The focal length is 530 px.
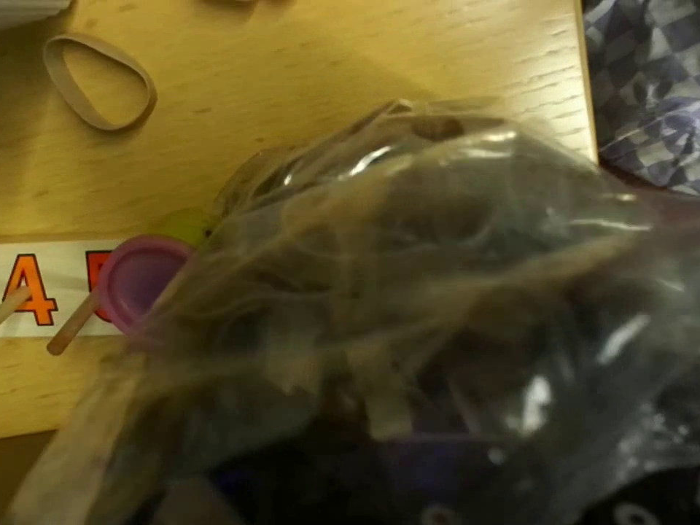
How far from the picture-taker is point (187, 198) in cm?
25.9

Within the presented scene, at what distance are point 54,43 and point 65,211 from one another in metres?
0.079

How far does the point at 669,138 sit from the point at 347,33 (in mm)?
161

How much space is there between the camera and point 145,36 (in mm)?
231

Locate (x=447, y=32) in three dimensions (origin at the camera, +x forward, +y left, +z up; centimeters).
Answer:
(23.1, -4.1, 9.8)

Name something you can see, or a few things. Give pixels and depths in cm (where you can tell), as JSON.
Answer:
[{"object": "pink-lidded tub", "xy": [141, 284], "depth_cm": 21.8}, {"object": "single rubber band", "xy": [149, 94]}]

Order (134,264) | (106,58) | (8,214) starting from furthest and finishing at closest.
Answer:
(8,214) > (106,58) > (134,264)

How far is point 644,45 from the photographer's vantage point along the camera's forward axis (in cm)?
26.1

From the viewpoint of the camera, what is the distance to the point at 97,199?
10.22 inches

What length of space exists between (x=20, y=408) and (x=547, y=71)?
1.103ft

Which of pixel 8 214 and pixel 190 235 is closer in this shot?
pixel 190 235

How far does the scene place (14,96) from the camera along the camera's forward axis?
0.789 ft

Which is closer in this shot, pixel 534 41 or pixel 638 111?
pixel 534 41

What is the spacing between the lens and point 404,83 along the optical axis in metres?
0.239

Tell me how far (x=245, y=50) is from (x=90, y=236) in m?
0.122

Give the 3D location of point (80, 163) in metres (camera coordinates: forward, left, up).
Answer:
(0.253, 0.131, 0.048)

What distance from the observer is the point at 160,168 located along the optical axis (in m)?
0.253

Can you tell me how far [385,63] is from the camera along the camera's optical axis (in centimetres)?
23.5
